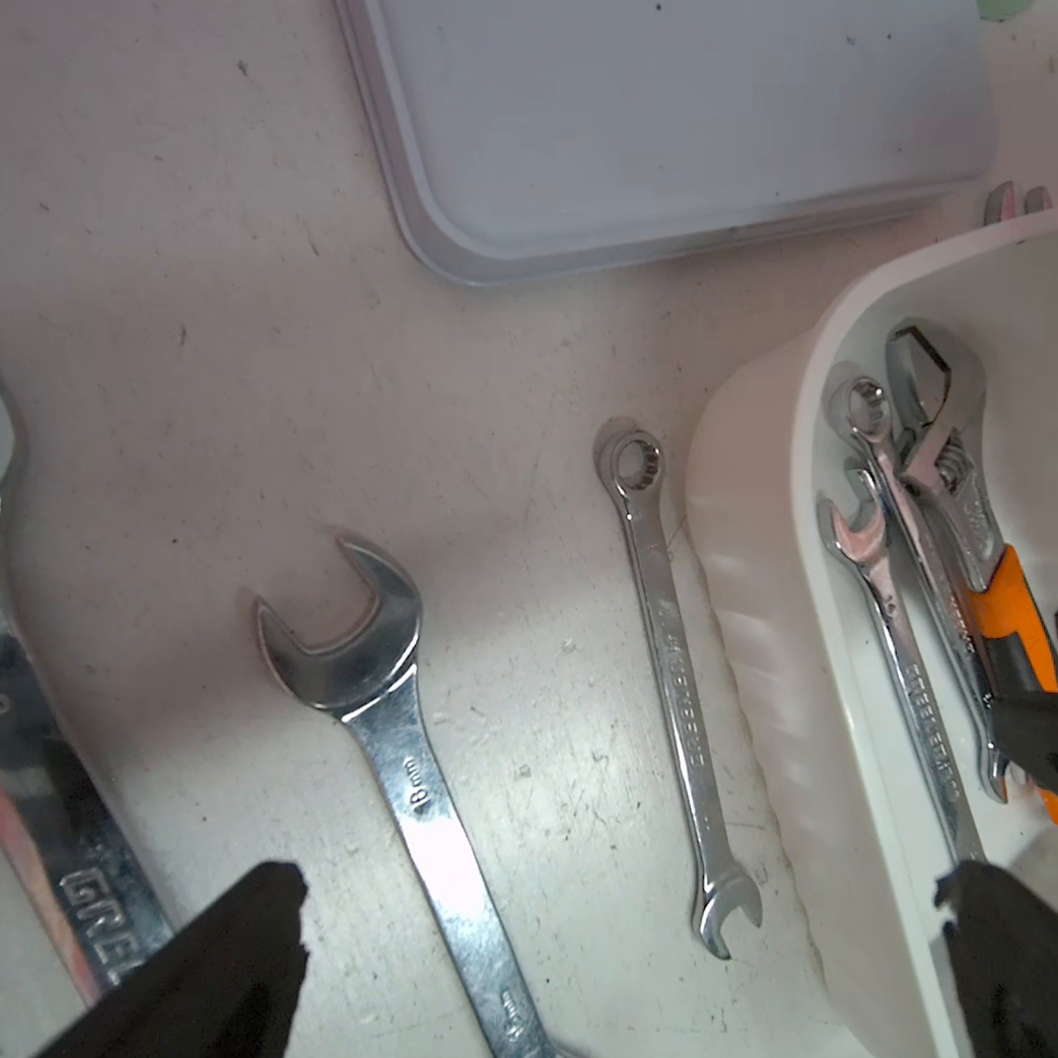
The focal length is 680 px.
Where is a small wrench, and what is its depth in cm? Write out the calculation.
Location: (726, 891)
Edges: (625, 431), (727, 911)
Span in the image = sqrt((727 - 625)**2 + (911 - 431)**2) = 491 px
Actual span ~ 13.8 cm
Depth = focal length * actual span / span in the image = 680 * 13.8 / 491 = 19.1 cm
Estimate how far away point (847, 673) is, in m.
0.15
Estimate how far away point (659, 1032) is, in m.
0.20
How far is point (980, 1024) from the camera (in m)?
0.09
